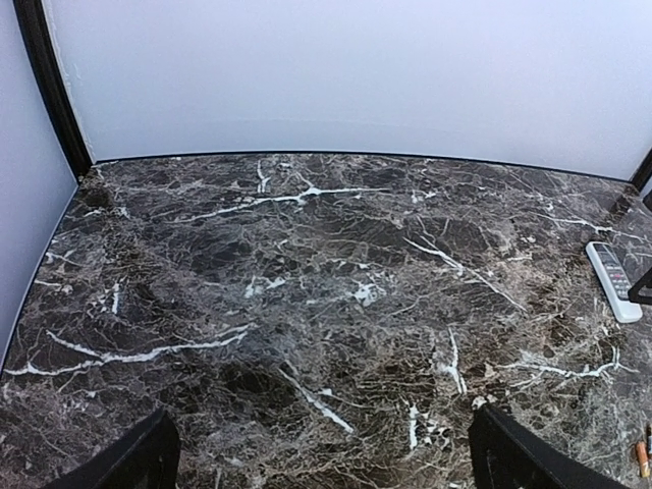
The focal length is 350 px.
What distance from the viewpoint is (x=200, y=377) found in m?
0.286

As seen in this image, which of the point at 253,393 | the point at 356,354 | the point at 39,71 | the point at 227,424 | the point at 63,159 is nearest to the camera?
the point at 227,424

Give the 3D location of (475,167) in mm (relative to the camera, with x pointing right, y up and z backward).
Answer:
(257, 127, -521)

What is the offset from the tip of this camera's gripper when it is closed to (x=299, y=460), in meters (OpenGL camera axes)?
(-0.017, -0.119, -0.153)

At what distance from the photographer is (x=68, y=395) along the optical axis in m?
0.254

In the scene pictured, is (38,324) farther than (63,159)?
No

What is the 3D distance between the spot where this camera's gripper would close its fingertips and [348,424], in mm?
202

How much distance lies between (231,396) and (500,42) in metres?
0.562

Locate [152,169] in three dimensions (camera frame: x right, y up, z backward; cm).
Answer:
(-24.4, 11.2, -46.9)

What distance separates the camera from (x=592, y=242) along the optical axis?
410 millimetres

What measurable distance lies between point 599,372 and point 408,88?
0.457 metres

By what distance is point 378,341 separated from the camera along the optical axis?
1.053ft

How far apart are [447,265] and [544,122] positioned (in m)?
0.370

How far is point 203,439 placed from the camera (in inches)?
9.82

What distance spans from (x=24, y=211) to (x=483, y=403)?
0.585m

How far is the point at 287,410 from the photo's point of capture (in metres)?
0.273

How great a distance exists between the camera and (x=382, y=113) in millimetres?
497

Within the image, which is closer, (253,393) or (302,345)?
(253,393)

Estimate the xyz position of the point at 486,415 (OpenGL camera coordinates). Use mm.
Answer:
(49, -49, -85)

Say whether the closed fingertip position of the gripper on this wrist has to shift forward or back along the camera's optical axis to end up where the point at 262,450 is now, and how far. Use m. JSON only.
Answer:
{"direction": "forward", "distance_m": 0.156}

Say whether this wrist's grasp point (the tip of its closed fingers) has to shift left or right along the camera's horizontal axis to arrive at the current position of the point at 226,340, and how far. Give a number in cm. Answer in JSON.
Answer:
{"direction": "left", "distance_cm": 8.7}

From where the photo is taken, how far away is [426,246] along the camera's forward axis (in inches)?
15.85

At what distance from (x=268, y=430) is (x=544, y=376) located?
0.923 ft

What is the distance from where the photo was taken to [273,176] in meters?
0.468

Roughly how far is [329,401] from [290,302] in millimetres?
107

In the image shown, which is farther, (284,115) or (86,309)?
(284,115)

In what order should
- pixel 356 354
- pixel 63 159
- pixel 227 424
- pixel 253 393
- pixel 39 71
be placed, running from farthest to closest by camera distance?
pixel 63 159 → pixel 39 71 → pixel 356 354 → pixel 253 393 → pixel 227 424
